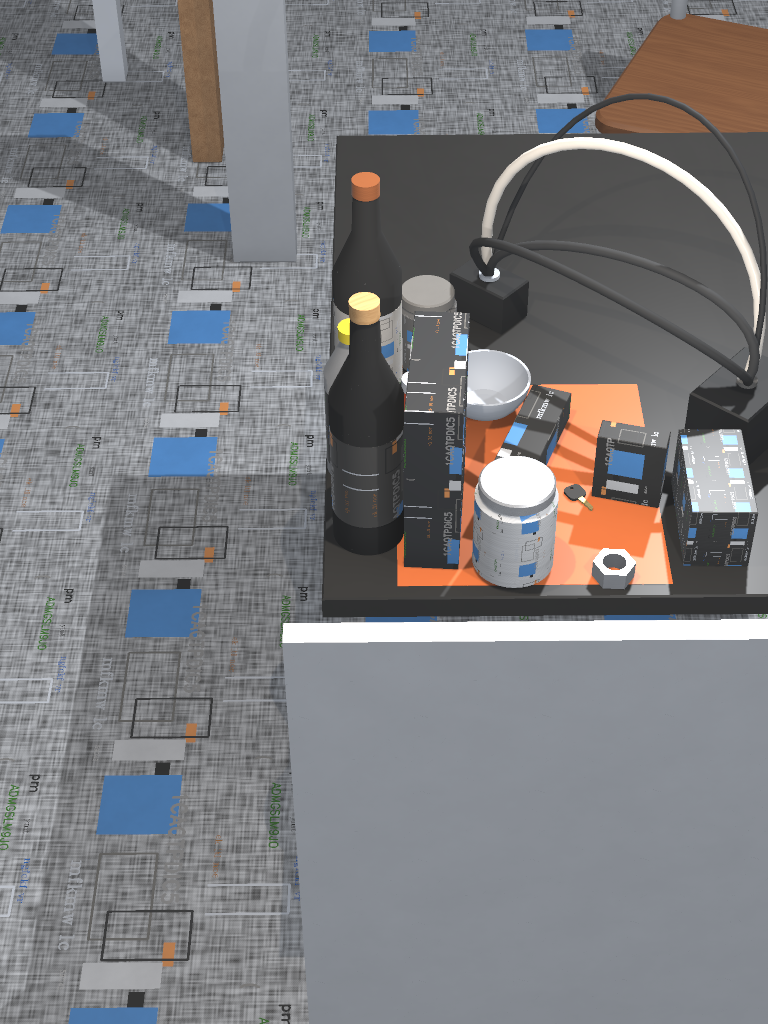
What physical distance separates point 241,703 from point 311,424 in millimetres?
632

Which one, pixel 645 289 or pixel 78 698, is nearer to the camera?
pixel 645 289

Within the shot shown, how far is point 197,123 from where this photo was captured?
3487mm

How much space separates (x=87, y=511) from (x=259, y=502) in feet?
0.916

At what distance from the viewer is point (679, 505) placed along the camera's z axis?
5.971 feet

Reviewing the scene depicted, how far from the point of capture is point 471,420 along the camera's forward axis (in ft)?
6.438

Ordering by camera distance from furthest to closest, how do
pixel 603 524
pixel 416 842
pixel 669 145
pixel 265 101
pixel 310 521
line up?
pixel 265 101
pixel 310 521
pixel 669 145
pixel 603 524
pixel 416 842

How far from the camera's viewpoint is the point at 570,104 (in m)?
3.716

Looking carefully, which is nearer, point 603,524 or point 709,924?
point 709,924

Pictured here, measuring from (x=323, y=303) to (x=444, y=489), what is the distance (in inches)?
60.38

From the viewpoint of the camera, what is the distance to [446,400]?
65.12 inches

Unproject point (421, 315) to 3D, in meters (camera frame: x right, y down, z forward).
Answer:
(0.039, -0.202, 1.755)

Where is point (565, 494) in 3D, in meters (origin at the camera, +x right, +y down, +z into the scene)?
(0.198, -0.019, 1.867)

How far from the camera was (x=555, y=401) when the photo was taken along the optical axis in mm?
1927

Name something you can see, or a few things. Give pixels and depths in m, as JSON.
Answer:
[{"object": "bowl", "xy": [495, 384], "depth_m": 1.995}, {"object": "box", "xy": [630, 463], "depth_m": 1.820}]

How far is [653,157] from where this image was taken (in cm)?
185.1

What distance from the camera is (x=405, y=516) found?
173.8cm

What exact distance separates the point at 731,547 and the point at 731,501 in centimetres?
5.2
